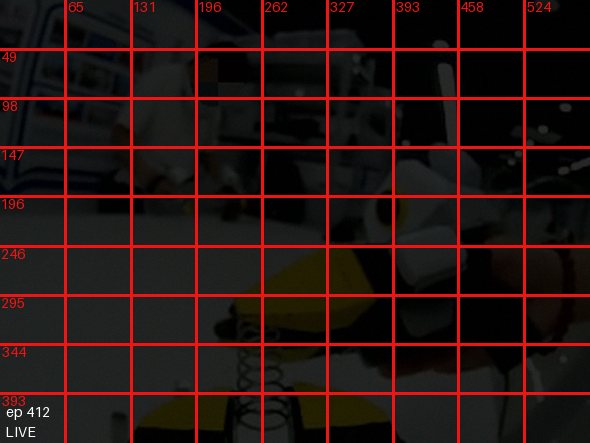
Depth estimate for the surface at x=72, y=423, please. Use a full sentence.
Seen from the camera, the surface at x=72, y=423 lies at a depth of 0.8 feet.

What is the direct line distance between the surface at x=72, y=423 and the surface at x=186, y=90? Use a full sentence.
Measured in 3D, the distance from the surface at x=72, y=423 to the surface at x=186, y=90 is 5.0 feet.

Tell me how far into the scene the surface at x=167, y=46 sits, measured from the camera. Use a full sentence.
The surface at x=167, y=46 appears at a camera distance of 9.0 feet.

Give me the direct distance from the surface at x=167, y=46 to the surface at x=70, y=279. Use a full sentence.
The straight-line distance between the surface at x=167, y=46 and the surface at x=70, y=279 is 8.9 feet.

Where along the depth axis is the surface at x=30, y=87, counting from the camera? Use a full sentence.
Seen from the camera, the surface at x=30, y=87 lies at a depth of 5.9 feet.

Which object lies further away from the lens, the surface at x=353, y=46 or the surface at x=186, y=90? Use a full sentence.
In this photo, of the surface at x=353, y=46 and the surface at x=186, y=90, the more distant one is the surface at x=353, y=46.

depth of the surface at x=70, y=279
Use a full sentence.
In this image, the depth of the surface at x=70, y=279 is roughly 1.8 feet.

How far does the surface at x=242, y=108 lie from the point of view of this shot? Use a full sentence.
The camera is separated from the surface at x=242, y=108 by 9.3 feet.

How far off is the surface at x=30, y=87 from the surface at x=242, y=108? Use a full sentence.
The distance of the surface at x=242, y=108 from the surface at x=30, y=87 is about 5.1 feet.

